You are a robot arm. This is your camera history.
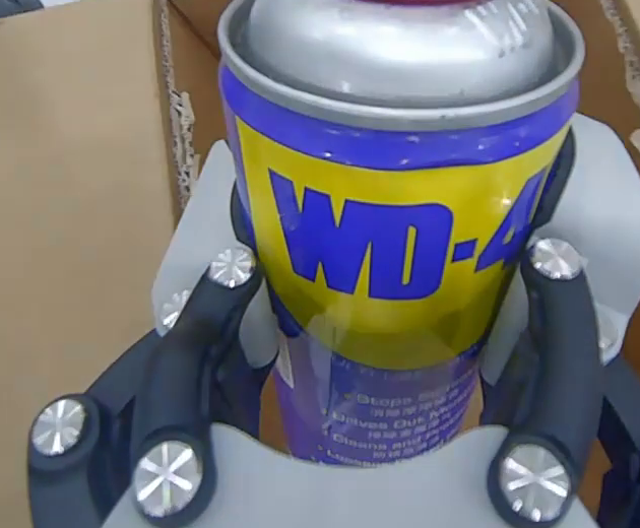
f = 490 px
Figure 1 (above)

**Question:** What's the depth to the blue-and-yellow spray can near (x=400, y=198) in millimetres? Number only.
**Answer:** 72

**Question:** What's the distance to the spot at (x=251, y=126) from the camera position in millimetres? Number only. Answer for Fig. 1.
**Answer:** 75

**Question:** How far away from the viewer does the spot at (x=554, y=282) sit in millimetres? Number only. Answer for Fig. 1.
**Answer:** 80

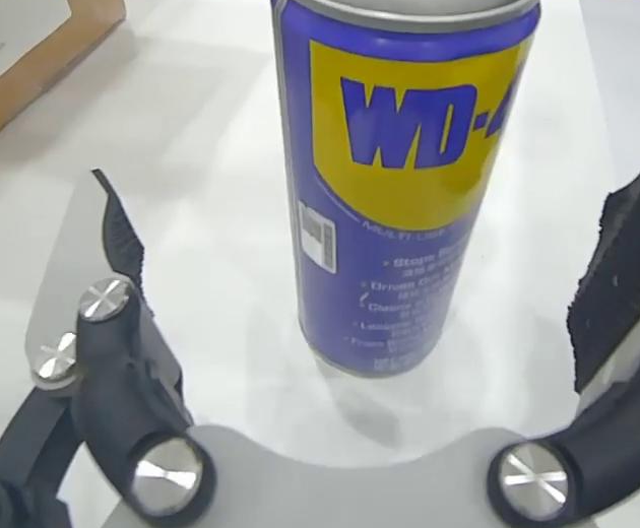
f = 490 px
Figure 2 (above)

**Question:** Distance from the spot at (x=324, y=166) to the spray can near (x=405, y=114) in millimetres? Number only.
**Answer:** 28

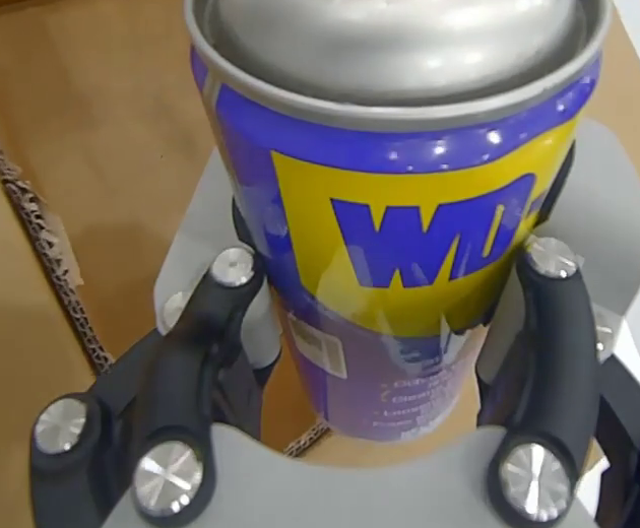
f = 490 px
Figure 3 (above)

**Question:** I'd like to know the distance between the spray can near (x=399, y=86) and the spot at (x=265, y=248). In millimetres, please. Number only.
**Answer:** 44

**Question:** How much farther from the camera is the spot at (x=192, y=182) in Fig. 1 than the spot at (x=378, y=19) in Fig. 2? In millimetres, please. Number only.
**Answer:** 164

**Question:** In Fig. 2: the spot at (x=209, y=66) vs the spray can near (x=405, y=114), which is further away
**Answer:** spot at (x=209, y=66)

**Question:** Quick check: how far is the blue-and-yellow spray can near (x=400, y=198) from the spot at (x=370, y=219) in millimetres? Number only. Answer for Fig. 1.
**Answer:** 7

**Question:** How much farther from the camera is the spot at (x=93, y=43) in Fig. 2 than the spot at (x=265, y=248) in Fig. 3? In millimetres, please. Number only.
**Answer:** 266

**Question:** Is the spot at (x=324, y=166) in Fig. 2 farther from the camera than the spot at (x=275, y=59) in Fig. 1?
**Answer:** Yes.

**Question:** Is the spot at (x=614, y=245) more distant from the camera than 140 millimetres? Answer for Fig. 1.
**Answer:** No.

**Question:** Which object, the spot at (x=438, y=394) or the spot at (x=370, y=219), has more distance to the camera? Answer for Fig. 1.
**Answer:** spot at (x=438, y=394)

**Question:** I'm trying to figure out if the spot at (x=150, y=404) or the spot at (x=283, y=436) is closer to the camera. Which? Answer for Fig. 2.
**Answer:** spot at (x=150, y=404)

